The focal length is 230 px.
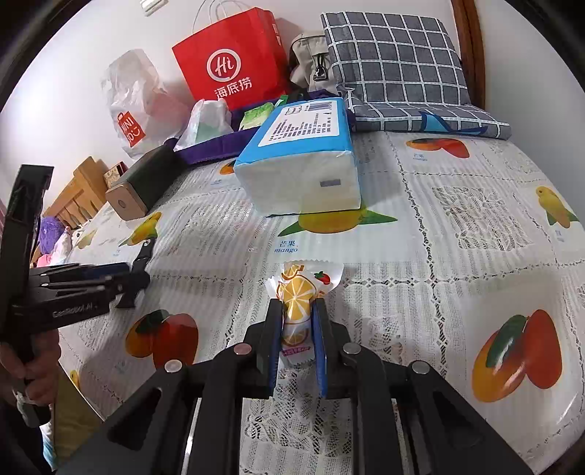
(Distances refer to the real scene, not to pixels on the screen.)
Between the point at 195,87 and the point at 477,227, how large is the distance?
60.2cm

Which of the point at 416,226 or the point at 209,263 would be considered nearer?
the point at 416,226

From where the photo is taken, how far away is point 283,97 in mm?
346

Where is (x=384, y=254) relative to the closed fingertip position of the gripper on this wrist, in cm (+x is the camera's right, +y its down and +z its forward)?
(5.5, -3.2, 0.9)

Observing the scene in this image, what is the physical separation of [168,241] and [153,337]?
0.110 meters

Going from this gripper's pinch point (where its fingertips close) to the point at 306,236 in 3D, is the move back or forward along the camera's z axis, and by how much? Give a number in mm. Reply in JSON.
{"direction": "forward", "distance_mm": 37}

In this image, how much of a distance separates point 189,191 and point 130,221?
12.4cm

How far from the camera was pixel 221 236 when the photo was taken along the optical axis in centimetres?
19.2

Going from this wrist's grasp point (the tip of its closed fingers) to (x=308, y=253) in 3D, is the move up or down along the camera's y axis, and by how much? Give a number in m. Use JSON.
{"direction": "up", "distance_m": 0.033}

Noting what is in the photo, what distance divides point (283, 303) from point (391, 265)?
0.231 feet

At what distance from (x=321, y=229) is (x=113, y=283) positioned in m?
0.172

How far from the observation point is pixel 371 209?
0.169 meters

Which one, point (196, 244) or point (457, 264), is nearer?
point (457, 264)

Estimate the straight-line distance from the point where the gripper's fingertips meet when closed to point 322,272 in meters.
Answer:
0.026

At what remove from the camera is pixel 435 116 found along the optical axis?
0.733 ft

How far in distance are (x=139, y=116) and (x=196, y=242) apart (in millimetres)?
462

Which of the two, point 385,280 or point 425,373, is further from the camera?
point 385,280

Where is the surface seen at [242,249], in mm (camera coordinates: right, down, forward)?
(-43, 0, 174)

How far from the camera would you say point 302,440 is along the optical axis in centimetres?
8.0

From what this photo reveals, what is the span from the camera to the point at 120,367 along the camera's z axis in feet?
0.403

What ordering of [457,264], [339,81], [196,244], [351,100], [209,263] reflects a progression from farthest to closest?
[339,81]
[351,100]
[196,244]
[209,263]
[457,264]

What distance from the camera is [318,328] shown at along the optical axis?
9.0cm

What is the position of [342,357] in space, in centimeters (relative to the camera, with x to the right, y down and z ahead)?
(1.6, 3.8, 7.2)

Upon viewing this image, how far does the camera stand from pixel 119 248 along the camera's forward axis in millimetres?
239

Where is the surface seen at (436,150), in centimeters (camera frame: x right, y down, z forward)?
(16.1, -11.3, 20.6)

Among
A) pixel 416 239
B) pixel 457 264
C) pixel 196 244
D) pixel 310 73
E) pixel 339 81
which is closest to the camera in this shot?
pixel 457 264

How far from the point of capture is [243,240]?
18.0cm
